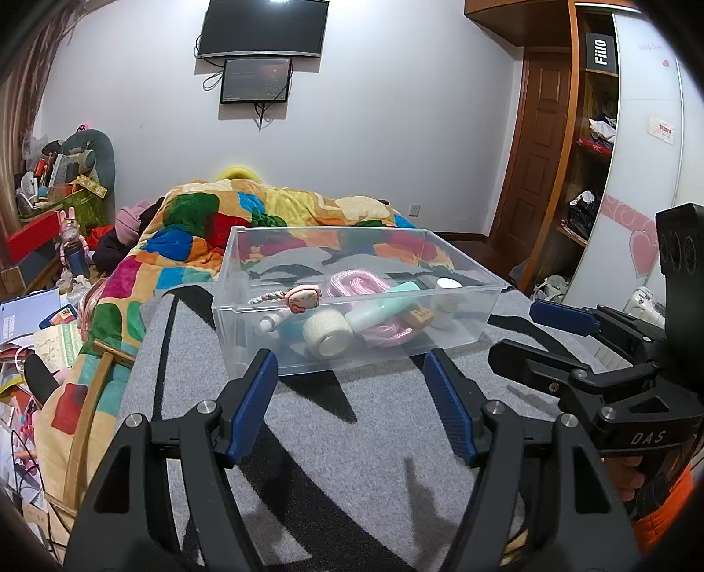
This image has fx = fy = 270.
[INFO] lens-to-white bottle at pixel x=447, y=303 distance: 218mm.
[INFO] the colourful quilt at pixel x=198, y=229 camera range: 609mm.
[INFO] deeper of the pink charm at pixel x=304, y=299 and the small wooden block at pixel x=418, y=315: The small wooden block.
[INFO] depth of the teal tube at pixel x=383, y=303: 194mm.
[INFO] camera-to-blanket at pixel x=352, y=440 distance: 163mm.
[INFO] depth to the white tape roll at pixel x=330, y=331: 193mm.
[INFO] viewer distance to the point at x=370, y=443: 162mm.
